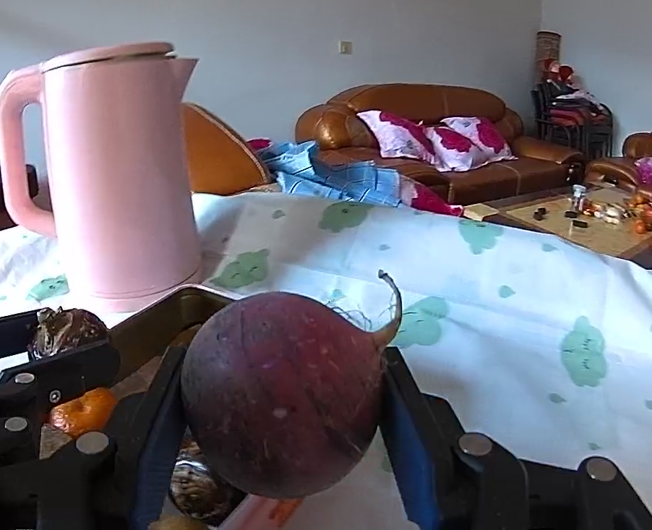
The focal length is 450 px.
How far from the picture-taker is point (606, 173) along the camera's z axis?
2.828m

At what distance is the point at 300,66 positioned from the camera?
103.15 inches

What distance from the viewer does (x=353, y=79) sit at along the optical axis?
284.4 cm

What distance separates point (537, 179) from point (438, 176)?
96.1 cm

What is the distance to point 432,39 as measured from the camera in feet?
10.127

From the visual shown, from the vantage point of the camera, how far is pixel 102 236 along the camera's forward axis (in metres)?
0.342

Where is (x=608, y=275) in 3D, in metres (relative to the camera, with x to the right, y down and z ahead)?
(0.247, 0.012, 0.331)

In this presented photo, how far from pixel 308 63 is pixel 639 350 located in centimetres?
273.2

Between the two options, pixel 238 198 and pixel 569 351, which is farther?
pixel 238 198

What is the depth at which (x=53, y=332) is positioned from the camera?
0.159 m

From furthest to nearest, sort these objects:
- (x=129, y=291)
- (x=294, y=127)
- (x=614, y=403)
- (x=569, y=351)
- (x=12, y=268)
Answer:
(x=294, y=127), (x=12, y=268), (x=129, y=291), (x=569, y=351), (x=614, y=403)

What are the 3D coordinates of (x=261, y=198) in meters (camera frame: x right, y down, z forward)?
(-0.070, -0.073, 0.480)

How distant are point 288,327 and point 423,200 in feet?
5.259

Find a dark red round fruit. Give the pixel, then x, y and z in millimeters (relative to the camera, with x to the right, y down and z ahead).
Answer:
[282, 396], at (-9, 27, 90)

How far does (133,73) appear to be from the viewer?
301 millimetres

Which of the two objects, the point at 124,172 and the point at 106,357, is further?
the point at 124,172

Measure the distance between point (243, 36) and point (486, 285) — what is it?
8.202ft

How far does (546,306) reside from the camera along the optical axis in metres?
0.342
